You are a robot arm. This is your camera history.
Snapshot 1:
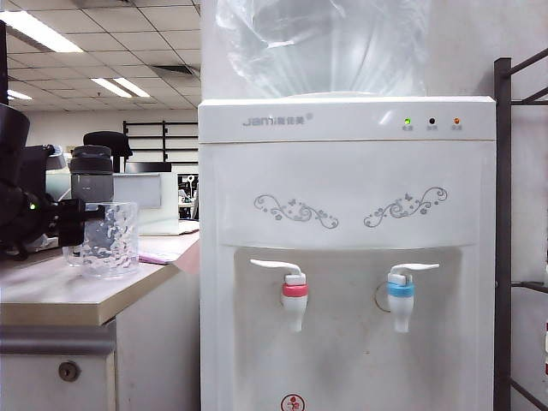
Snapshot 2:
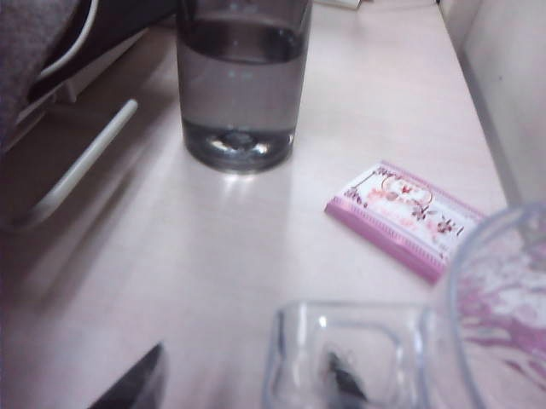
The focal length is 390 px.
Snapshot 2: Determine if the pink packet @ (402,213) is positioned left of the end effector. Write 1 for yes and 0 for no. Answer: 0
